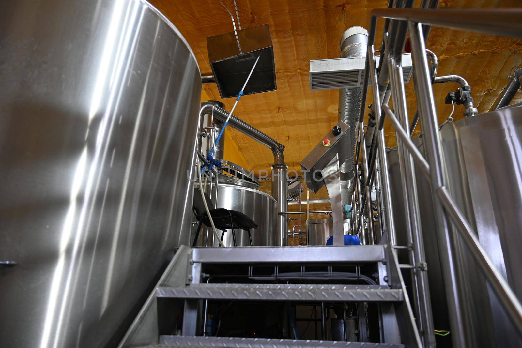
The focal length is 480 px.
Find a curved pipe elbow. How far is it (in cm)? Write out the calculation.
Location: (451, 79)
Edge pixels: (433, 79), (467, 81)
Size in the image = sqrt((467 - 433)**2 + (81 - 79)**2) = 34 px
Physical size ~ 27.5 cm
Distance = focal length * physical size / size in the image = 480 * 27.5 / 34 = 388.2 cm
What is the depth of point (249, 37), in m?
4.55
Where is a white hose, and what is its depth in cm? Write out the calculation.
Location: (207, 209)
Edge pixels: (197, 171), (221, 246)
Size in the image = sqrt((221 - 197)**2 + (246 - 171)**2) = 79 px
Physical size ~ 58.3 cm
Distance = focal length * physical size / size in the image = 480 * 58.3 / 79 = 354.2 cm
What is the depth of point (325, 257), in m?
2.75
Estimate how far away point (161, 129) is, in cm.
283.0
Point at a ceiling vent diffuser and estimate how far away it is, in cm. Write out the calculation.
Location: (346, 72)
Edge pixels: (310, 76), (412, 66)
Size in the image = sqrt((412 - 310)**2 + (76 - 66)**2) = 102 px
Physical size ~ 90.1 cm
Distance = focal length * physical size / size in the image = 480 * 90.1 / 102 = 424.0 cm
